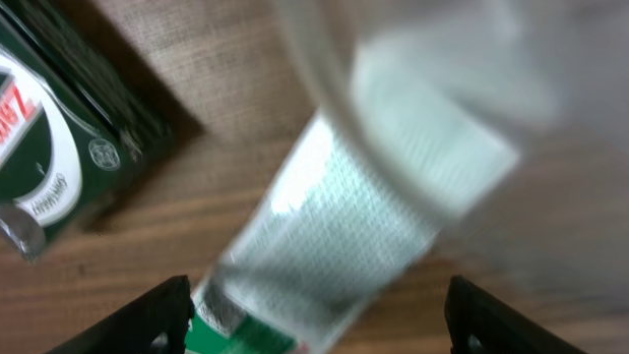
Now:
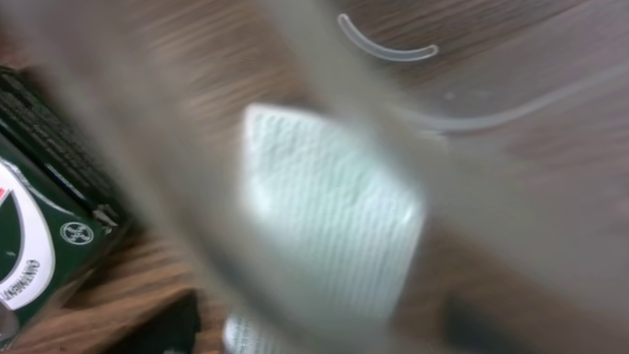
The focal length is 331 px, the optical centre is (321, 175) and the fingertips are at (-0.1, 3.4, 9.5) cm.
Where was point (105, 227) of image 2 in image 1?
[131, 153]
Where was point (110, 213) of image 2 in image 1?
[135, 140]
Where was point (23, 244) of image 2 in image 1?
[53, 160]
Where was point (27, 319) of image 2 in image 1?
[54, 235]
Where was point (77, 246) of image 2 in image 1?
[104, 169]
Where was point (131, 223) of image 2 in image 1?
[152, 154]
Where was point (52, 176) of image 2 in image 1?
[82, 97]
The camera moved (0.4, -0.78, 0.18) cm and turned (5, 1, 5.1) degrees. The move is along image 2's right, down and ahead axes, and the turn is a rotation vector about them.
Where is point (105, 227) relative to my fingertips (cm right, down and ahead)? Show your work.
Same point in image 1: (131, 153)
Lens distortion: small
With the camera's turn undone = (131, 153) rotated by (-5, -1, -5.1) degrees = (123, 199)
Disparity in y = 199 - 227 = -28 px
Pixels from centre = 199 - 175 = 24 px
Depth = (focal length * move down - pixels from centre * move ahead) / disparity = (331 * (-0.78) - 24 * 0.18) / (-28) = (-258.18 - 4.32) / (-28) = -262.5 / (-28) = 9.4 cm
Right of the camera = (x - centre x) * depth / focal length = (105 - 321) * 9.4 / 331 = -6.1 cm
Down from the camera = (y - centre y) * depth / focal length = (227 - 175) * 9.4 / 331 = 1.5 cm
From the fingertips = (right, down, depth) - fingertips = (-6.1, 1.5, 9.4) - (-0.1, 3.4, 9.5) = (-6.0, -1.9, -0.1) cm
Between the fingers? no
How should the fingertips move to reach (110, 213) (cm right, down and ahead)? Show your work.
Same point in image 1: (135, 140)
Lens distortion: small
With the camera's turn undone = (135, 140) rotated by (-5, -1, -5.1) degrees = (127, 186)
Disparity in y = 186 - 213 = -27 px
Pixels from centre = 186 - 175 = 11 px
Depth = (focal length * move down - pixels from centre * move ahead) / disparity = (331 * (-0.78) - 11 * 0.18) / (-27) = (-258.18 - 1.98) / (-27) = -260.16 / (-27) = 9.6 cm
Right of the camera = (x - centre x) * depth / focal length = (110 - 321) * 9.6 / 331 = -6.1 cm
Down from the camera = (y - centre y) * depth / focal length = (213 - 175) * 9.6 / 331 = 1.1 cm
From the fingertips = (right, down, depth) - fingertips = (-6.1, 1.1, 9.6) - (-0.1, 3.4, 9.5) = (-6.0, -2.3, 0.1) cm
Between the fingers? no
